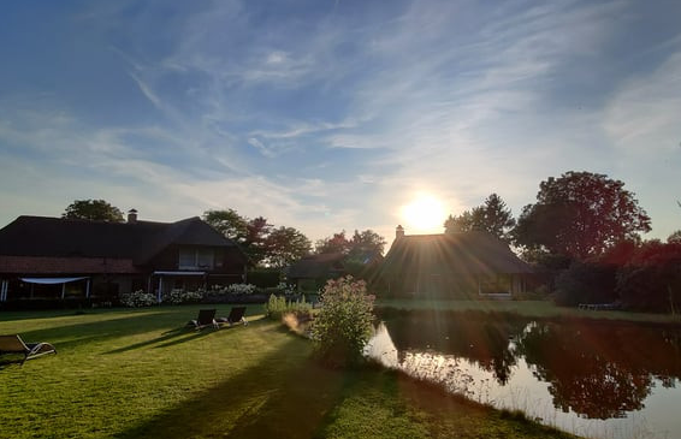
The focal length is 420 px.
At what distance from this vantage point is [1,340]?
9.21 meters

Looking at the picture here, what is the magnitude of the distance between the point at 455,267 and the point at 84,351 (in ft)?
84.7

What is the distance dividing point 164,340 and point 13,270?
2103cm

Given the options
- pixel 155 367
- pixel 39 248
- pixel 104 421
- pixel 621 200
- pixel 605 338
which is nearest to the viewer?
pixel 104 421

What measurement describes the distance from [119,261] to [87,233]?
3.51 m

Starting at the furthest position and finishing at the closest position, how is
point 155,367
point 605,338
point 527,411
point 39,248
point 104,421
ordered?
1. point 39,248
2. point 605,338
3. point 155,367
4. point 527,411
5. point 104,421

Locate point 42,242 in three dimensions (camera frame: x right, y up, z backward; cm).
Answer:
(-1938, -147, -2947)

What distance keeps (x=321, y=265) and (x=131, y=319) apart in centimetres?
2866

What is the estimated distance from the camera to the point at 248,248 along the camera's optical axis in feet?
183

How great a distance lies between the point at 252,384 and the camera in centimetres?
783

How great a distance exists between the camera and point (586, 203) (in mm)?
48128

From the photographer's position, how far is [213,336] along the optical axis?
44.3ft

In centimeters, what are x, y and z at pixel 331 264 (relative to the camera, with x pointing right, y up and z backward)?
(-80, -473, -4525)

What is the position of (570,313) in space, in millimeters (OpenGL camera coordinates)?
(11549, -4693, -20198)

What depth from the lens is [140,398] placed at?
6822 mm

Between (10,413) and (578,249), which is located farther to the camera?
(578,249)

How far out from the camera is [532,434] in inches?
218

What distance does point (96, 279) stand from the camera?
30083 mm

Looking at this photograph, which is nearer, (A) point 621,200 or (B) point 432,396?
(B) point 432,396

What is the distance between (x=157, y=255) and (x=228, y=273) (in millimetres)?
5115

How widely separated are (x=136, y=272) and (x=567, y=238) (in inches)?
1789

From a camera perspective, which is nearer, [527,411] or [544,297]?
[527,411]

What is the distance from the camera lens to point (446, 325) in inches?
719
